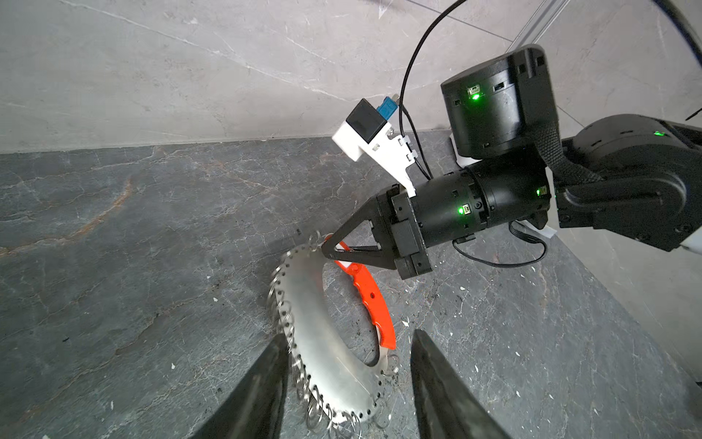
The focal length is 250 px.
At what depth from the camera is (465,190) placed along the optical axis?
0.684 ft

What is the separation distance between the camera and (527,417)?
0.301 meters

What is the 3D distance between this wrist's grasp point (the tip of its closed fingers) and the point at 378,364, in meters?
0.208

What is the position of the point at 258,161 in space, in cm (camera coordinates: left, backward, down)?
(14.1, -37.7, -6.7)

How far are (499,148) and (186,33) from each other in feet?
1.128

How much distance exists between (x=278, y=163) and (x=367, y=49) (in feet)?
0.756

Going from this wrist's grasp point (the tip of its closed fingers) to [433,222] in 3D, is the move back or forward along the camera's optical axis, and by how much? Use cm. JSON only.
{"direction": "forward", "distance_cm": 12.0}

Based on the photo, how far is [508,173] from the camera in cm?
20.1

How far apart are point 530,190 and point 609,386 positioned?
41.1 cm

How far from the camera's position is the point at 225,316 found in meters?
0.245

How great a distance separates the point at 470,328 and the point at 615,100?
0.565 meters

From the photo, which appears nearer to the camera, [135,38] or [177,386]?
[177,386]

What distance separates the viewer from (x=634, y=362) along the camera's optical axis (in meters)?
0.430

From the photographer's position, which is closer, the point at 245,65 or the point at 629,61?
the point at 245,65

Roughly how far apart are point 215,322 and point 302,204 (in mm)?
175

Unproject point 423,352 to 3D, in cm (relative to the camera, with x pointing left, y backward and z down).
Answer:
(-2.4, -8.1, 4.5)

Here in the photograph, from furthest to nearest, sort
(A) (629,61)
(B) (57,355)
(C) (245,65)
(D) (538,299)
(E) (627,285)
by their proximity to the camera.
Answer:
(E) (627,285) > (A) (629,61) > (D) (538,299) > (C) (245,65) > (B) (57,355)

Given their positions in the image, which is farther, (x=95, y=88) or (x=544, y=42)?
(x=544, y=42)

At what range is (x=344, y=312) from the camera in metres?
0.292

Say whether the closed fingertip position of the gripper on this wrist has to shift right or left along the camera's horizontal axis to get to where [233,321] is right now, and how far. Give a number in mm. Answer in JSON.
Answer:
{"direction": "left", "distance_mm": 116}

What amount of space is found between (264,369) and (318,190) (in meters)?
0.323

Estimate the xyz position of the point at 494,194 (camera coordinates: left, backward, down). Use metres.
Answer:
(-0.118, -0.202, -0.011)

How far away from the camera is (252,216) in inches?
12.59

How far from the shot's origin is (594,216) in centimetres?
16.3

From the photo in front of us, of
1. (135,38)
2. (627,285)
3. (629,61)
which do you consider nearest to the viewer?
(135,38)

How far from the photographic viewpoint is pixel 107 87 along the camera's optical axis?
27.7 centimetres

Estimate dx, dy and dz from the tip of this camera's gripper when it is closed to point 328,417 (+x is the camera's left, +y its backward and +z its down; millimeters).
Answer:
(19, -122, 122)
